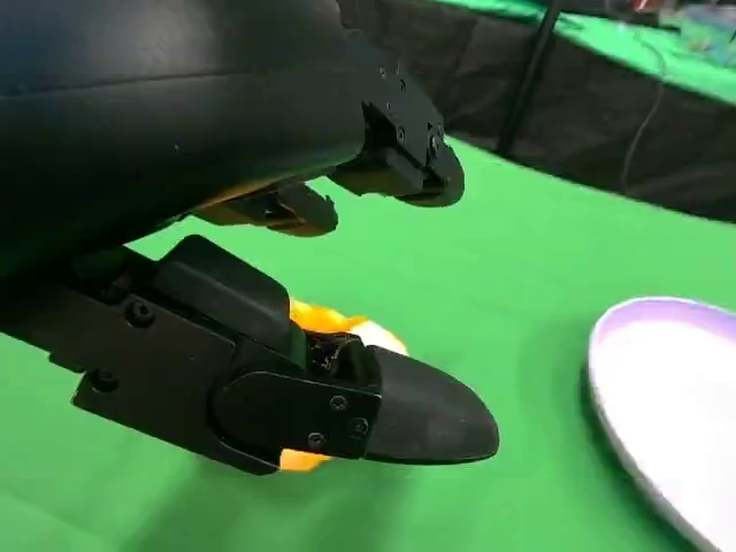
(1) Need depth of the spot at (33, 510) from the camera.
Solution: 7 in
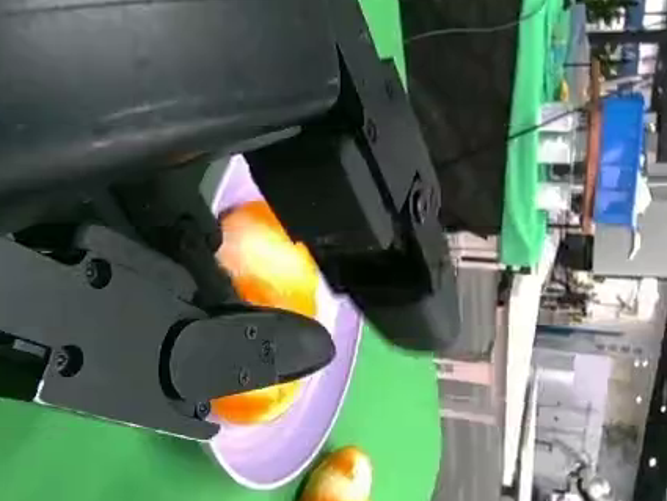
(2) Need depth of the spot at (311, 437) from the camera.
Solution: 14 in
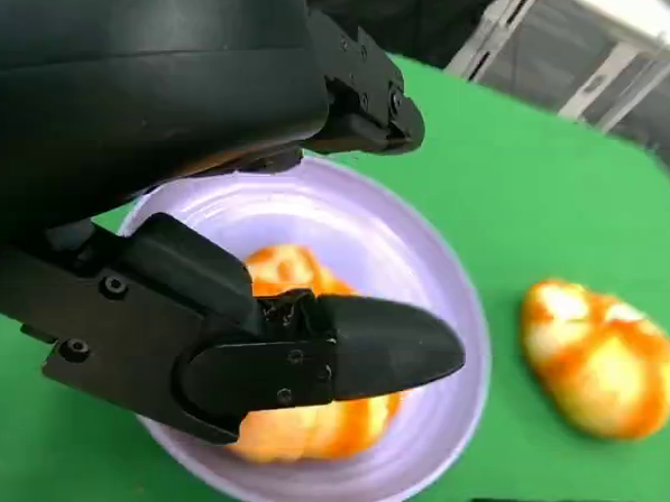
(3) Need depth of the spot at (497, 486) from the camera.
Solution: 9 in
